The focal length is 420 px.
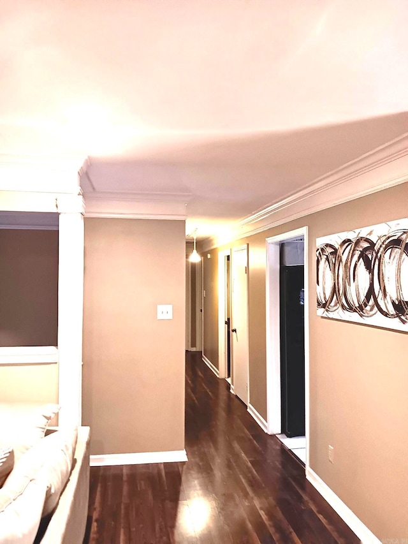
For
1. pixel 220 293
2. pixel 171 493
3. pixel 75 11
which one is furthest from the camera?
pixel 220 293

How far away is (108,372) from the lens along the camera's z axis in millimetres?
3656

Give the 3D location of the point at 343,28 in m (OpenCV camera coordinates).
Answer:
(0.40, -0.71, 1.23)

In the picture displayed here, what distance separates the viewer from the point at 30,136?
216cm

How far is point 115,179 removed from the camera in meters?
3.00

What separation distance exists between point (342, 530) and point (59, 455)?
6.25ft

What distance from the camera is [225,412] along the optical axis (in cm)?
509

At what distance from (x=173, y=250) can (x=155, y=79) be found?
7.52 ft

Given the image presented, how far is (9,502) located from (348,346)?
216 cm

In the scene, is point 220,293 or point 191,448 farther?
point 220,293

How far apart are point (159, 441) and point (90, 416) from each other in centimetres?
64

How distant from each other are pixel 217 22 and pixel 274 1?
171 mm

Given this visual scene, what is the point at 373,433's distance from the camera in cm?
254

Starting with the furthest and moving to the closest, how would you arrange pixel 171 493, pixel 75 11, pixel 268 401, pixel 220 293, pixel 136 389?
pixel 220 293
pixel 268 401
pixel 136 389
pixel 171 493
pixel 75 11

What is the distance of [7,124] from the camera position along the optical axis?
2004 mm

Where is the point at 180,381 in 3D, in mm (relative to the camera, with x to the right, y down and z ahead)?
(-207, 974, 3766)

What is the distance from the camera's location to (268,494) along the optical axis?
3.13 metres

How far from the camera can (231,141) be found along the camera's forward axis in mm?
2199

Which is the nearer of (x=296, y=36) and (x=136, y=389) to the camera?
(x=296, y=36)

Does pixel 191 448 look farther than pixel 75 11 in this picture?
Yes

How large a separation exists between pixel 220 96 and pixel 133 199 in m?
2.07

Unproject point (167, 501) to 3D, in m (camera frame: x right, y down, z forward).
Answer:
(-0.26, 1.63, 3.01)

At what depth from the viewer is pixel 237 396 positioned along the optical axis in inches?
226
